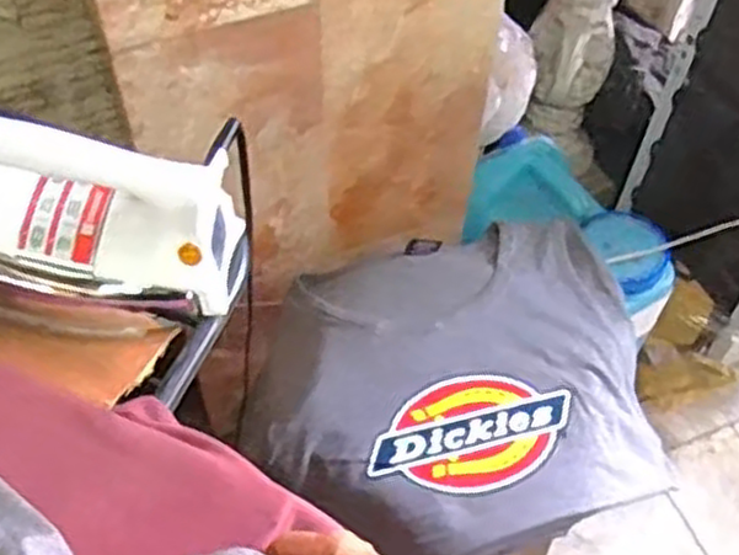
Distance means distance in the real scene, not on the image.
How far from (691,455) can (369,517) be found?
75.4cm

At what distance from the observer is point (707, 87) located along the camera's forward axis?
4.659 ft

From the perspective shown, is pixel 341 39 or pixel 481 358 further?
pixel 481 358

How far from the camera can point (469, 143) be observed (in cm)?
107.9

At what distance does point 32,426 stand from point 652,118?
3.730 ft

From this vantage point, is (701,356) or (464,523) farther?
(701,356)

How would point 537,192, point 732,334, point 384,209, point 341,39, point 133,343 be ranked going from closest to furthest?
point 133,343 < point 341,39 < point 384,209 < point 537,192 < point 732,334

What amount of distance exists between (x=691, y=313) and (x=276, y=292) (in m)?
0.680

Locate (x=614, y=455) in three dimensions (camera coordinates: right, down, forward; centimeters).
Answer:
(26.5, 19.3, 95.5)

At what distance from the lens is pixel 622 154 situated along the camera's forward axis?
1509mm

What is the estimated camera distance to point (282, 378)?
40.69 inches

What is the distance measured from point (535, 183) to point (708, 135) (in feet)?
1.278

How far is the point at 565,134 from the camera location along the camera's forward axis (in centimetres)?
153.9

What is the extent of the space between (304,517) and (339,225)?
2.139 ft

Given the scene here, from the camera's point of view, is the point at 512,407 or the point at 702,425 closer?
the point at 512,407

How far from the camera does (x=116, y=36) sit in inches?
30.49

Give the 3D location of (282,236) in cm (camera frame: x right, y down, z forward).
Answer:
(-10.6, -4.9, 108.1)

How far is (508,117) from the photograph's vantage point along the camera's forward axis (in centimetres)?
124.8

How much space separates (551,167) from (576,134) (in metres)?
0.316

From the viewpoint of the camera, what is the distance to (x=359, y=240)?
1.172 m

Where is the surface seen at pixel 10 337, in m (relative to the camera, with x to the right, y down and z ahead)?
(-0.231, 0.039, 0.571)

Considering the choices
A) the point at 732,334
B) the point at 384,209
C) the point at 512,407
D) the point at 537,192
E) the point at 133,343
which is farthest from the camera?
the point at 732,334

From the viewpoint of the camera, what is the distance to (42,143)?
52.5 cm
